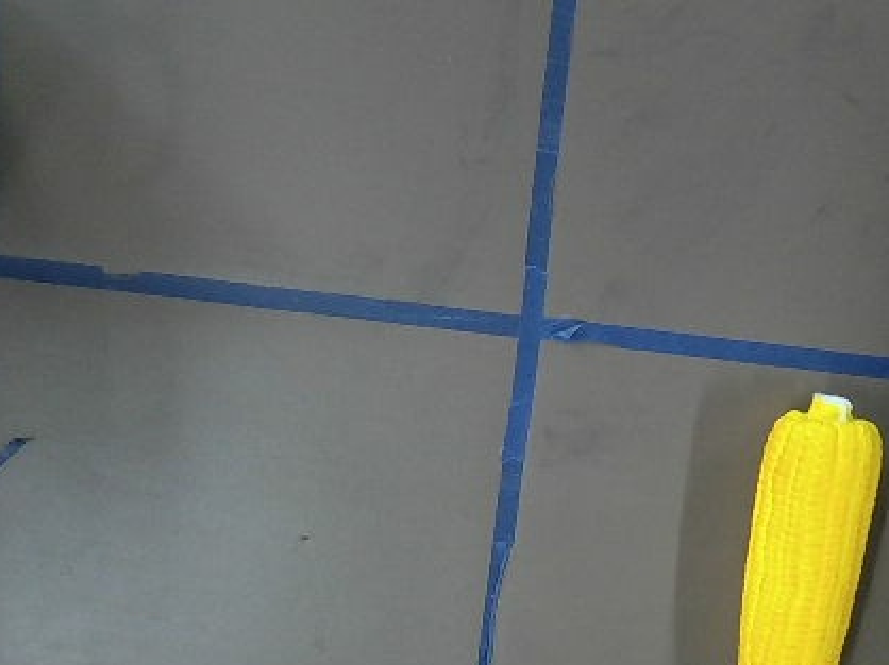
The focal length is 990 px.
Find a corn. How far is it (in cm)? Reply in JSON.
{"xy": [807, 583], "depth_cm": 42.9}
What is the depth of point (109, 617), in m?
0.47
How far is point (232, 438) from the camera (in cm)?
45.3
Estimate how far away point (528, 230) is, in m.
0.44
